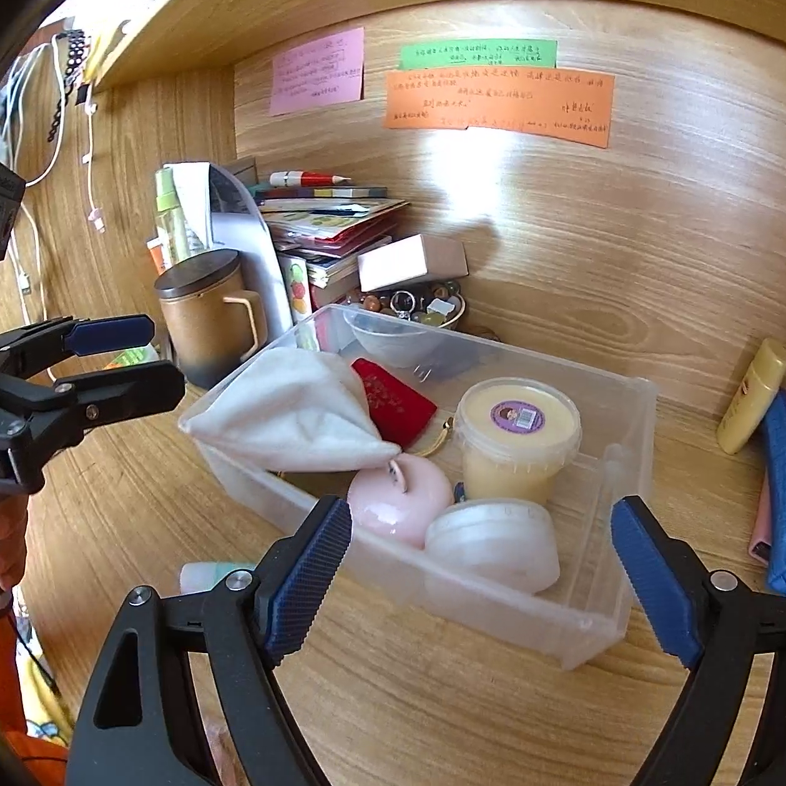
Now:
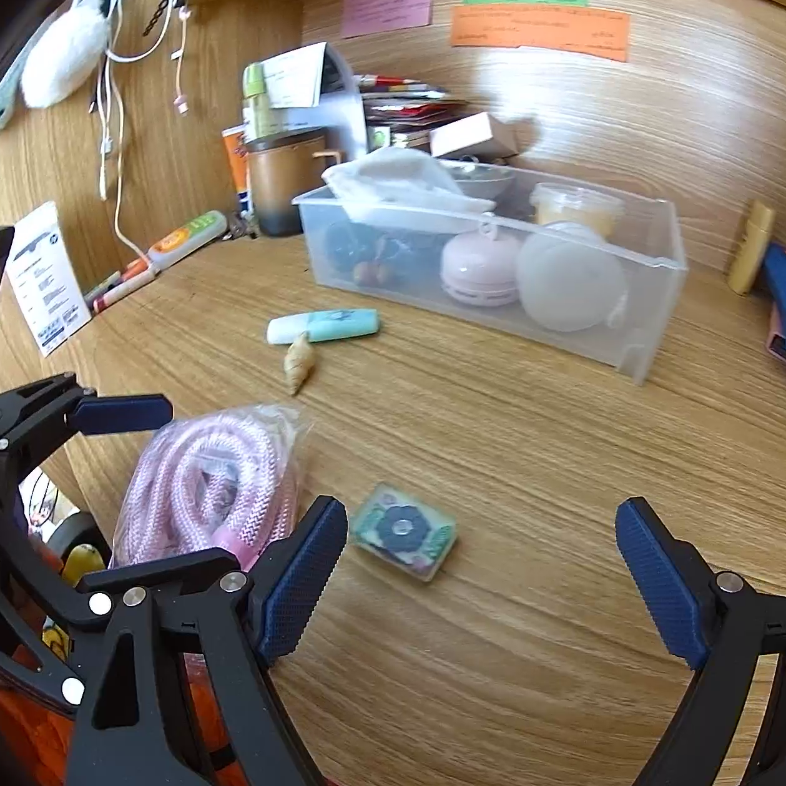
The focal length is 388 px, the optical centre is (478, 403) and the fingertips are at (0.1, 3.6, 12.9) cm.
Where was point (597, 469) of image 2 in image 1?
[495, 777]
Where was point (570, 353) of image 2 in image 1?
[490, 636]
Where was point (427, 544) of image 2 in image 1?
out of view
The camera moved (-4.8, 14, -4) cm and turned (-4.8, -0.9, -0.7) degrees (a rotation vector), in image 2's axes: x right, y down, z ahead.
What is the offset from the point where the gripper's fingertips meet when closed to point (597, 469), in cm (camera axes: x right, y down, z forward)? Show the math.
Same point in image 1: (495, 777)
Lens distortion: too large to triangulate
Depth by eye ~ 17.4 cm
Right of the camera ~ 5.6 cm
Down from the camera ~ 3.1 cm
From the fingertips = (right, down, depth) - fingertips = (5.6, 3.1, 17.4) - (0.1, 3.6, 12.9) = (5.5, -0.5, 4.5) cm
Would the fingertips close on that exact spot? no
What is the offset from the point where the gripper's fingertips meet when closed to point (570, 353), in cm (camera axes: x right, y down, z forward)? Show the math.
Same point in image 1: (490, 636)
Lens distortion: too large to triangulate
Depth by eye ~ 23.5 cm
Right of the camera = (x - centre x) * depth / focal length = (570 - 478) * 23.5 / 388 = 5.6 cm
Down from the camera = (y - centre y) * depth / focal length = (353 - 403) * 23.5 / 388 = -3.0 cm
From the fingertips = (right, down, depth) - fingertips = (5.6, -3.0, 23.5) - (0.1, 3.6, 12.9) = (5.5, -6.6, 10.6) cm
Would the fingertips close on that exact spot? no
